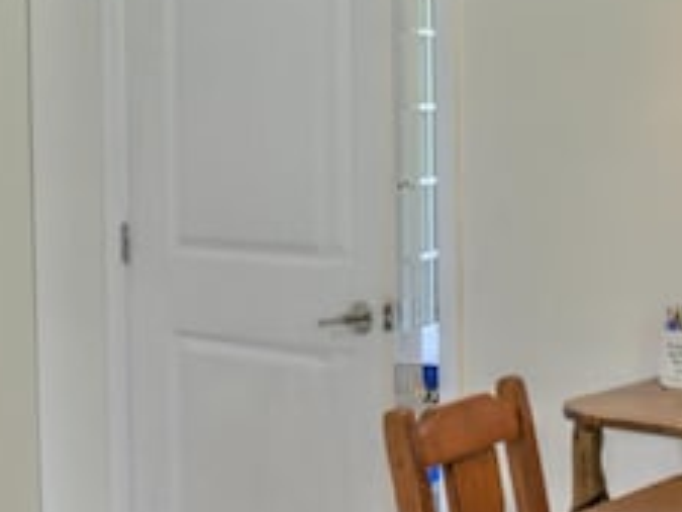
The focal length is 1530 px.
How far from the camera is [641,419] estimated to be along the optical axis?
243 centimetres

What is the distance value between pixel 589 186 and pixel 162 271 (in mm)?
1177

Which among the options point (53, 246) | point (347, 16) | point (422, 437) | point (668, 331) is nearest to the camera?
point (422, 437)

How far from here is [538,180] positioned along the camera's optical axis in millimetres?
2939

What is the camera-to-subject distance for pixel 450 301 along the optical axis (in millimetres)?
3082

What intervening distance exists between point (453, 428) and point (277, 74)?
4.20 feet

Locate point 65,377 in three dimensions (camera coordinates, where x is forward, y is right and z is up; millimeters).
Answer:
(3893, -685, -302)

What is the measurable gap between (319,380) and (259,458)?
270mm

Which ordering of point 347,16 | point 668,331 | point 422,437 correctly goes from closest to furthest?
point 422,437 → point 668,331 → point 347,16

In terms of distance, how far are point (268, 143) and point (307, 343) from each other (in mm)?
448

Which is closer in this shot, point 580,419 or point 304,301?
point 580,419

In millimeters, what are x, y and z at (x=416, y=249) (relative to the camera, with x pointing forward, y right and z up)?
(3266, 163, 13)

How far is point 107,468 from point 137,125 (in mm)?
845

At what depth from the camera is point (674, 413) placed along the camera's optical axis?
246 centimetres

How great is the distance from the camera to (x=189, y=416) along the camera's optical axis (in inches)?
141

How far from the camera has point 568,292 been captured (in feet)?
9.55

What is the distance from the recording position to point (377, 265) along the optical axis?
3.15 meters

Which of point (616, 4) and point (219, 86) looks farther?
point (219, 86)

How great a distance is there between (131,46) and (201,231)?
490mm

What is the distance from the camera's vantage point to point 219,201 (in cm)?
348

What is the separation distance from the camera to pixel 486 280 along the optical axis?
303 cm

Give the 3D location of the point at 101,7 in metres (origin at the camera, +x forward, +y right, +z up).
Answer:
(3.72, -0.57, 0.60)

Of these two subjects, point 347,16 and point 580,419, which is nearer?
point 580,419
